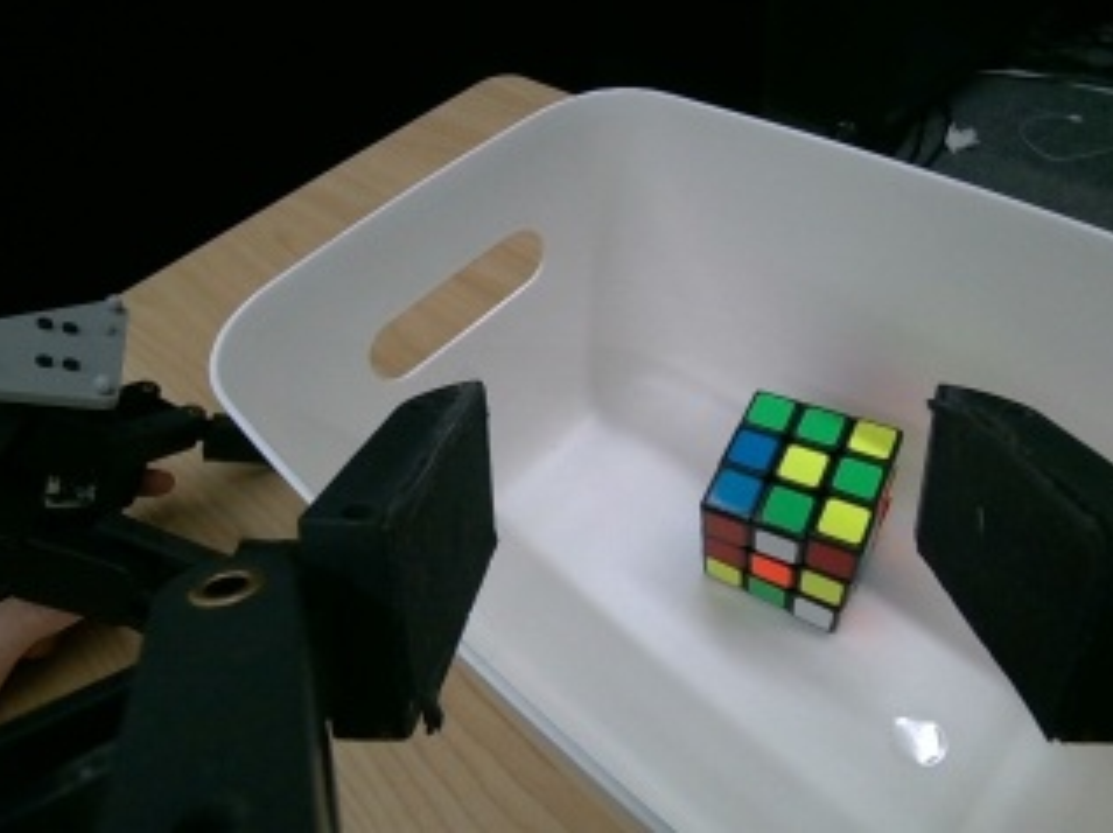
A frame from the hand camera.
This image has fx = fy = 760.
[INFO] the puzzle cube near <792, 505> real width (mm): 58
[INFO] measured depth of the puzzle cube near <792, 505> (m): 0.257
